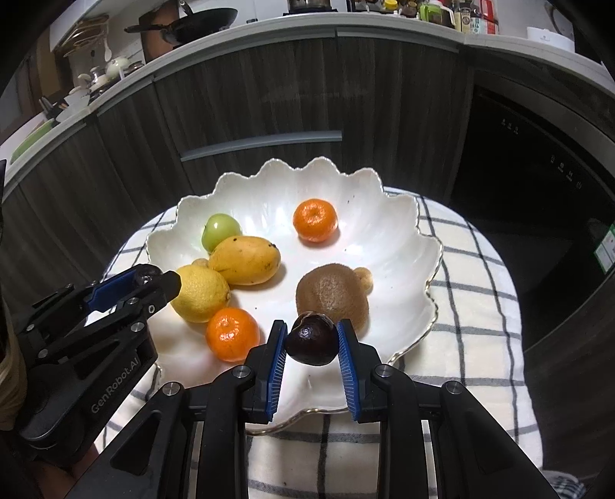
Where along the depth axis is the spot at (396, 112), counting from the camera? In centimeters, please. Round it. 57 cm
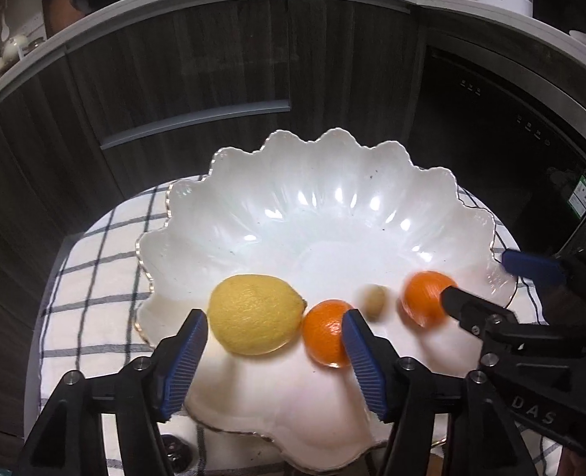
Where along the depth axis is the spot at (315, 71), counting from the camera? In centimeters, please. Round it. 60 cm
